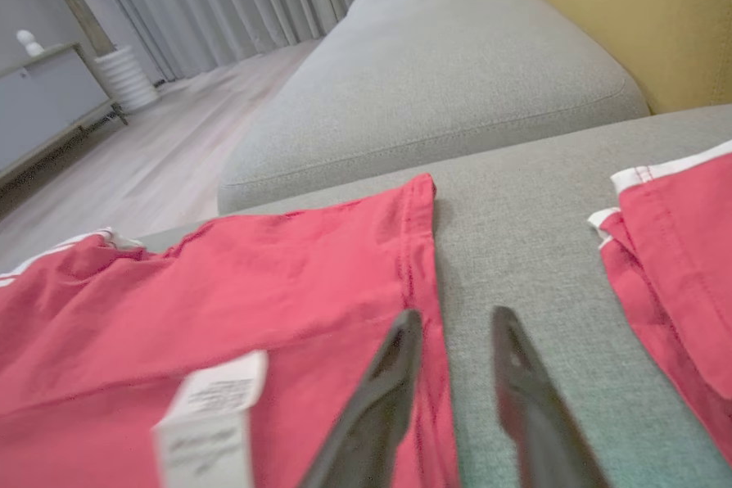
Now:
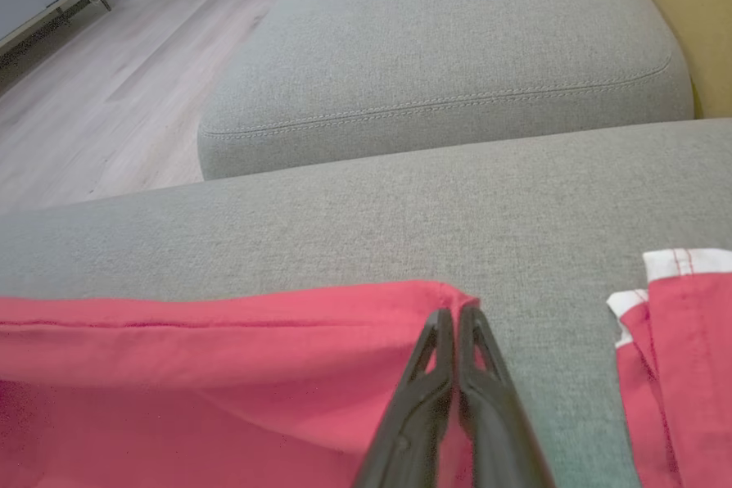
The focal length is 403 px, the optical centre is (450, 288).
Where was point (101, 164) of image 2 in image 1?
hidden
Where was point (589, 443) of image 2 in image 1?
[586, 316]
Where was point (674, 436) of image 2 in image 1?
[656, 286]
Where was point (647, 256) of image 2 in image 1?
[614, 177]
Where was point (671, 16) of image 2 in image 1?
[621, 57]
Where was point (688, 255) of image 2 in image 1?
[647, 168]
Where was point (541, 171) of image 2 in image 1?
[522, 157]
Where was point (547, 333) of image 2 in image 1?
[540, 251]
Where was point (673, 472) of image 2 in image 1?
[662, 321]
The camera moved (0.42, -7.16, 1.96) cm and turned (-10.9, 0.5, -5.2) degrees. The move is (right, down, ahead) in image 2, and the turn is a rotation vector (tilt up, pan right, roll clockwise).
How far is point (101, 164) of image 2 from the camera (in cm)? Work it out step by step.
Same point in image 1: hidden, so can't triangulate
Depth by eye ≈ 113.0 cm
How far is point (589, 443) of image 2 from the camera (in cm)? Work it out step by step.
Same point in image 1: (586, 316)
Lens distortion: small
Without the rotation = (586, 316) rotated by (10.9, -0.5, 5.2) degrees = (583, 251)
Shift in y = 251 − 443 = -192 px
Pixels from centre = 251 − 288 = -37 px
Depth = (focal length × move down − pixels from centre × move ahead) / shift = (403 × (-7.16) − (-37) × 1.96) / (-192) = (-2885.48 − (-72.52)) / (-192) = -2812.96 / (-192) = 14.7 cm
